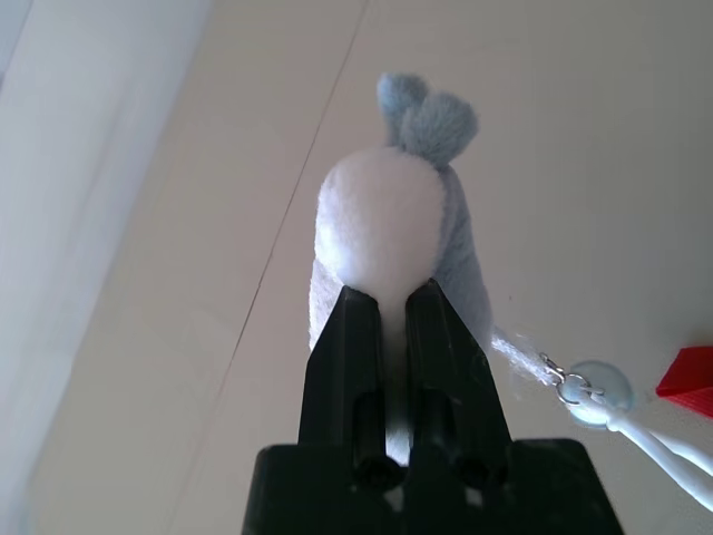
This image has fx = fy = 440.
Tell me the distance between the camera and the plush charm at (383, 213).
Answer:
4.3 inches, roughly.
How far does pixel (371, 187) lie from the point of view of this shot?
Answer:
Pixel (371, 187) sits about 4.5 inches away.
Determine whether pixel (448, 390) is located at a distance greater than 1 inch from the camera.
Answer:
Yes
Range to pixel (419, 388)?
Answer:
The depth is 3.1 inches.
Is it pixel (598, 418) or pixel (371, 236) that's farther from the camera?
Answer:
Pixel (598, 418) lies farther out.
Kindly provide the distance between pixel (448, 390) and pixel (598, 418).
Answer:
Best guess: 5.3 inches.
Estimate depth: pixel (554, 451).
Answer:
Its depth is about 2.5 inches.
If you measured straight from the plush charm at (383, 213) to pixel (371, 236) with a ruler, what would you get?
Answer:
Close to 0.3 inches.
